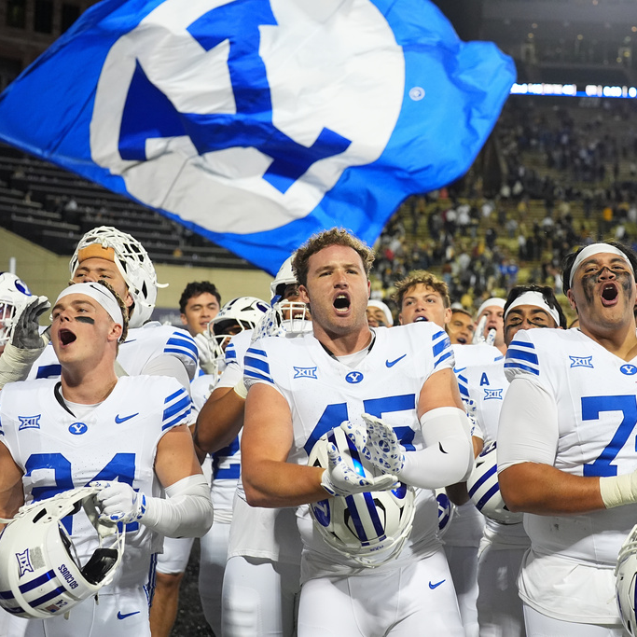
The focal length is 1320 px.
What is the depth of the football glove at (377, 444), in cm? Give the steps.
Edge pixels: (361, 415), (400, 472)
Actual span ≈ 15.9 cm
Span in the image = √((400 - 361)² + (472 - 415)²) = 69 px
Depth = focal length · actual span / span in the image = 1320 · 15.9 / 69 = 304.2 cm
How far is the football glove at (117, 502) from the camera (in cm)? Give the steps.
Edge pixels: (95, 501), (146, 501)
Actual span ≈ 11.7 cm
Span in the image = 146 - 95 = 51 px
Depth = focal length · actual span / span in the image = 1320 · 11.7 / 51 = 302.8 cm
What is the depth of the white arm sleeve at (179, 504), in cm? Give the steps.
Edge pixels: (137, 521), (213, 521)
Actual span ≈ 18.3 cm
Span in the image = 213 - 137 = 76 px
Depth = focal length · actual span / span in the image = 1320 · 18.3 / 76 = 317.8 cm
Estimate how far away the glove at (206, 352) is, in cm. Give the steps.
Edge pixels: (202, 332), (211, 374)
Actual span ≈ 17.0 cm
Span in the image = √((211 - 202)² + (374 - 332)²) = 43 px
Depth = focal length · actual span / span in the image = 1320 · 17.0 / 43 = 521.9 cm
